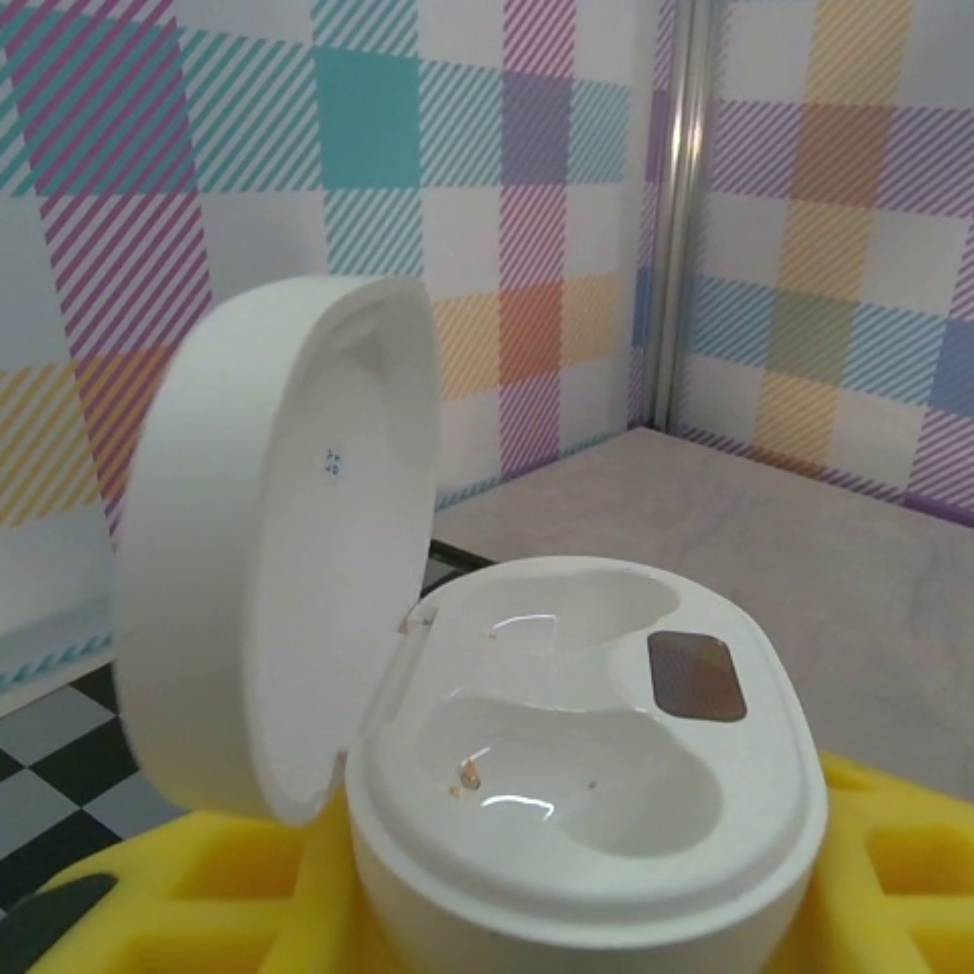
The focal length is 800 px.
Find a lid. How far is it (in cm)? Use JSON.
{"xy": [248, 451], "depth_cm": 5.0}
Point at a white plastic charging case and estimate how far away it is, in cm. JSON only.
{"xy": [567, 741], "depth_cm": 6.8}
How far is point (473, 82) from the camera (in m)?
0.616
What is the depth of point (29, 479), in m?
0.449
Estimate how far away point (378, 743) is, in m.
0.065
